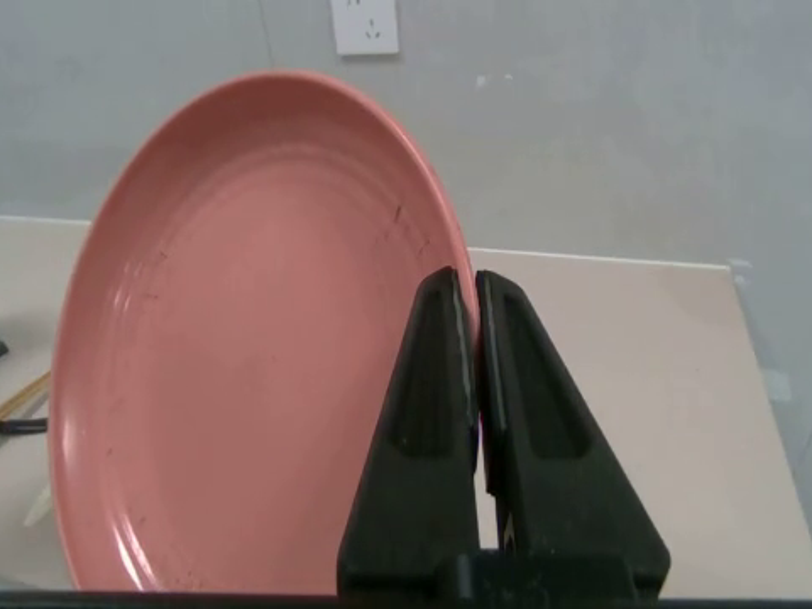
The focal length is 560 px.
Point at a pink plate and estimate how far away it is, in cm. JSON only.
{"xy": [227, 339], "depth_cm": 18.1}
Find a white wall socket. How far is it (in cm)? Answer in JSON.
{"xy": [367, 26], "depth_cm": 67.9}
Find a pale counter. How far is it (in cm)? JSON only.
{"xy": [652, 373], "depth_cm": 60.6}
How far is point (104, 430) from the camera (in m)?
0.195
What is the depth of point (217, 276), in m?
0.184
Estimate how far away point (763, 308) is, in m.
0.726
